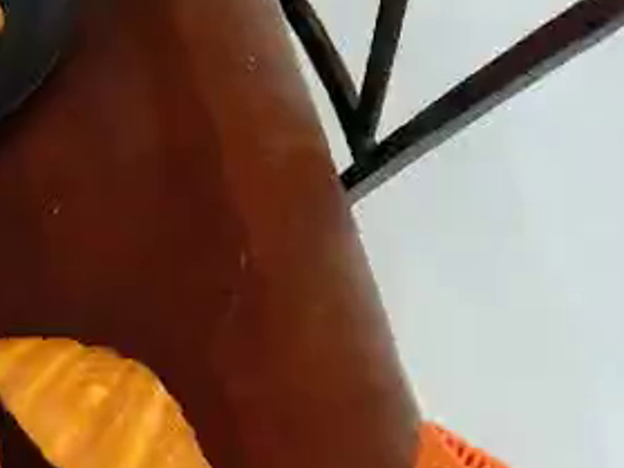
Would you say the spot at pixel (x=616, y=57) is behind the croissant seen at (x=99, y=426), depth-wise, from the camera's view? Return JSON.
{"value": true}
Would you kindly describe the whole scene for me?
A reddish-brown surface fills much of the view, with a golden, ridged item resembling a croissant at the lower left and part of a dark, rounded object at the upper left. Beyond the surface's edge there are dark bars against a pale background. A bit of an orange object with slots or holes shows at the bottom right.
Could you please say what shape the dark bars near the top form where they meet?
A branching, V-like shape.
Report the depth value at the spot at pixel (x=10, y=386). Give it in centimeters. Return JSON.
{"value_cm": 23.5}
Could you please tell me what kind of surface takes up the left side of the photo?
It is a smooth, reddish-brown surface that looks like a tabletop.
